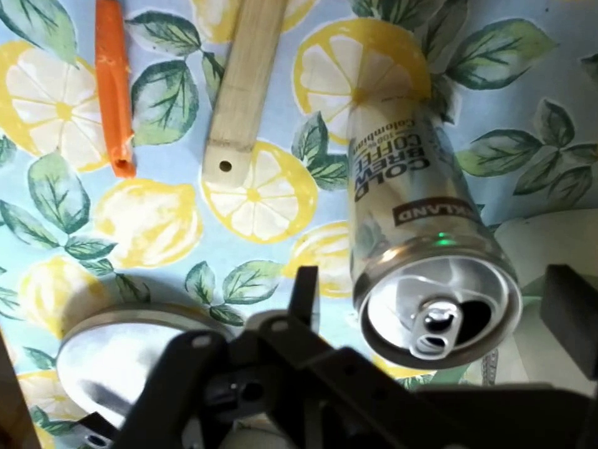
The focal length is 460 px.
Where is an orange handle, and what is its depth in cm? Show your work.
Location: (113, 86)
Endpoints: (97, 90), (128, 88)
Apparent size = √((128 − 97)² + (90 − 88)²) = 31 px
Real size ≈ 1.7 cm
Distance from the camera = focal length × real size ÷ apparent size = 460 × 1.7 ÷ 31 = 25.2 cm
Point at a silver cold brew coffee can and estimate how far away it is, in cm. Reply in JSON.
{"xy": [414, 181], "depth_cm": 16.8}
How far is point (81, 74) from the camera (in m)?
0.25
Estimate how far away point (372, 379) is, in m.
0.09
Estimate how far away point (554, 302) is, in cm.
15.2
